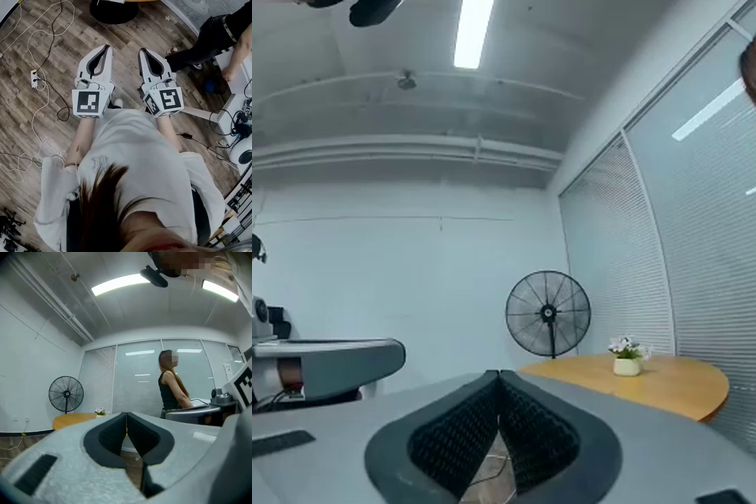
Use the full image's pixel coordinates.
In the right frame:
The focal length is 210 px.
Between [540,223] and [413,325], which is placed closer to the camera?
[413,325]

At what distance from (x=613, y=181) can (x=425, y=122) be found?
2.353 metres

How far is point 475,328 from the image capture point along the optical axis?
2011mm

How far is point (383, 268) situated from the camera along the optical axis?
6.485 ft

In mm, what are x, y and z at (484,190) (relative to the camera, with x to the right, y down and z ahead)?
(-237, -755, 2542)

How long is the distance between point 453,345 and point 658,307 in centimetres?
177.0

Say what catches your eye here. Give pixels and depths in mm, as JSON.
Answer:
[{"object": "small flower pot", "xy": [626, 356], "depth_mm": 811}, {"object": "round orange bench", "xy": [671, 387], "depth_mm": 559}]

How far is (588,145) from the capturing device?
1886 millimetres

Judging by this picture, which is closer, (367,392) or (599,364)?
(599,364)

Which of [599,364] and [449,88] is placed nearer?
[599,364]

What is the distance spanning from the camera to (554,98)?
2344mm

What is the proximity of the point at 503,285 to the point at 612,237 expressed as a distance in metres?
1.181

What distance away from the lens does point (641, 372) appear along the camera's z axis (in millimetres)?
787

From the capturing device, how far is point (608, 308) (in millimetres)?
1605

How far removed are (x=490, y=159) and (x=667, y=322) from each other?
219.6cm

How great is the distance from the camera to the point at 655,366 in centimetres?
82.2

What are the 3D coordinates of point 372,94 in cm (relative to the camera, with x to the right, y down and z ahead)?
(-153.4, -190.2, 195.8)

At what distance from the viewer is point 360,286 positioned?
186.3 centimetres
